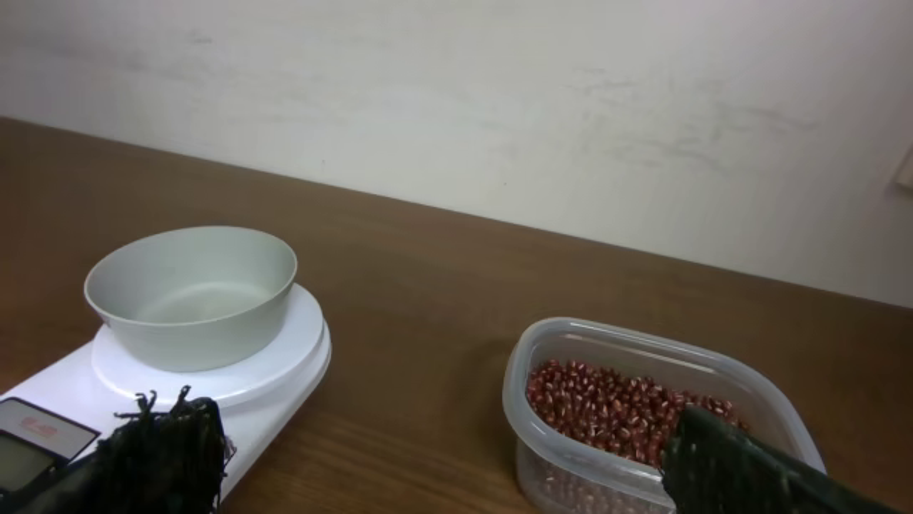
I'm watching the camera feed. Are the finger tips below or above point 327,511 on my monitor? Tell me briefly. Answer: In the picture, the finger tips are above point 327,511.
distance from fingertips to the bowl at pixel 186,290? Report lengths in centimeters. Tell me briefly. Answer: About 31.4 centimeters.
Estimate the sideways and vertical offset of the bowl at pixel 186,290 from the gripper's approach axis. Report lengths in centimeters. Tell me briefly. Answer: Shift 19.8 centimeters left and 9.3 centimeters down.
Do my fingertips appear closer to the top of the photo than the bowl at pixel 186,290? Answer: No.
